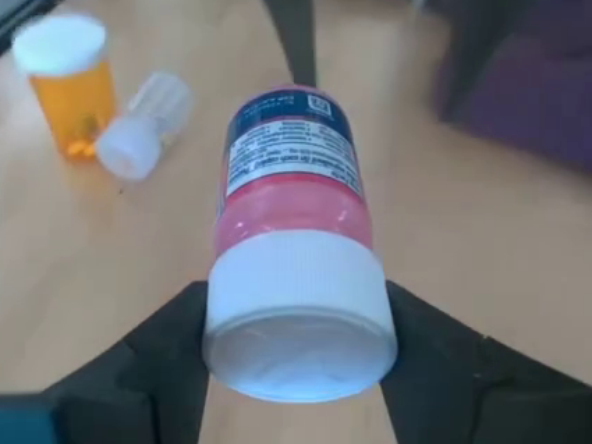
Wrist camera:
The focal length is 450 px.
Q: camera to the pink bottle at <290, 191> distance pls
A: 3.9 in
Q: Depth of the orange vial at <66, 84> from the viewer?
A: 8.2 in
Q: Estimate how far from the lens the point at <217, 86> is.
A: 11.9 in
